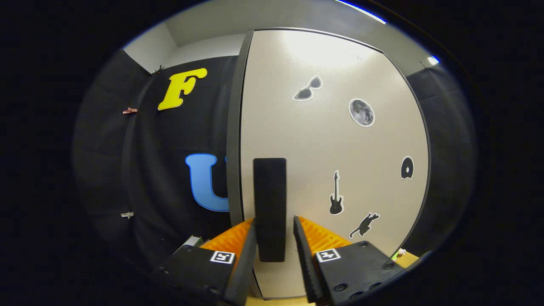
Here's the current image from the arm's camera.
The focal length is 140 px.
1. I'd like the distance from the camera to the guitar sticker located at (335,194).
The depth is 15.7 cm.
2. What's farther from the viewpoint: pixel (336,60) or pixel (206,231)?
Pixel (206,231) is further away.
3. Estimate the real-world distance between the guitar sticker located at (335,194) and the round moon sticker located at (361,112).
Roughly 13.5 cm in a straight line.
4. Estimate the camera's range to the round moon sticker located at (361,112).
About 16.3 cm from the camera.
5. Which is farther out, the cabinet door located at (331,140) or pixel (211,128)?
Pixel (211,128) lies farther out.
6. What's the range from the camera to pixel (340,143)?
Pixel (340,143) sits about 16.1 cm away.
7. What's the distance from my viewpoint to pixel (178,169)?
Maybe 50.1 cm.
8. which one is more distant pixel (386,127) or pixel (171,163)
The farther one is pixel (171,163).
